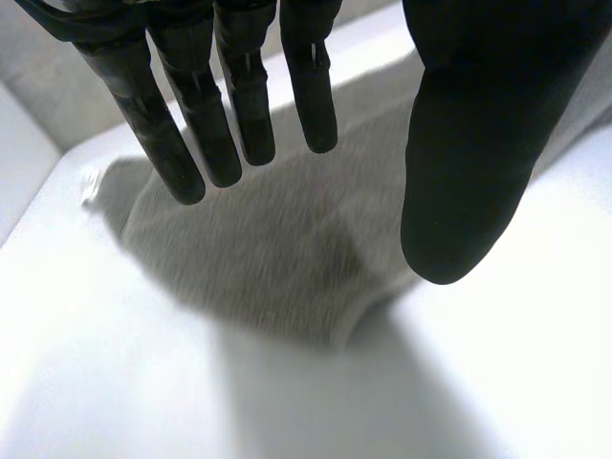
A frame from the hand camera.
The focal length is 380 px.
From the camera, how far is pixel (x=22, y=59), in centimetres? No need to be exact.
62
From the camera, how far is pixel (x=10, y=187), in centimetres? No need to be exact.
53
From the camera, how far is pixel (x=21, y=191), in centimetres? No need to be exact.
55
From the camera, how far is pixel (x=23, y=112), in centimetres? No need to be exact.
65
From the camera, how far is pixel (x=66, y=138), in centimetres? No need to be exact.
70
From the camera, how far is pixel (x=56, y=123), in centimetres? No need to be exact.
69
